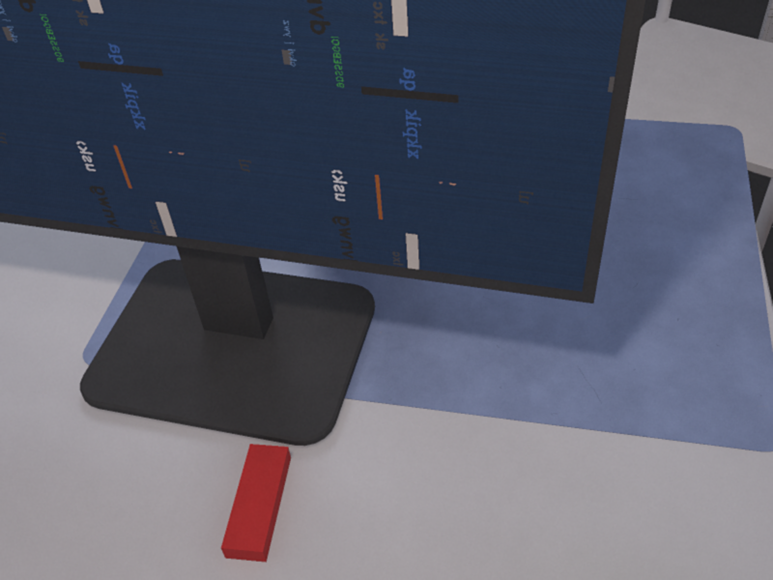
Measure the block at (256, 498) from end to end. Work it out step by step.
Physical size: about 8.6 cm
Edges: (242, 559), (269, 446)
Apparent size = sqrt((269 - 242)^2 + (559 - 446)^2) = 116 px
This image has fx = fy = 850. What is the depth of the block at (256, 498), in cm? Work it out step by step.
Distance from the camera = focal length * physical size / apparent size = 850 * 8.6 / 116 = 63.0 cm
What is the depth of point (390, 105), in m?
0.503
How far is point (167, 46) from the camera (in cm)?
51.2
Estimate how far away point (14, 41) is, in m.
0.538
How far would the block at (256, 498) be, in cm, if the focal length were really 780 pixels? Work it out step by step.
Distance from the camera = focal length * physical size / apparent size = 780 * 8.6 / 116 = 57.8 cm
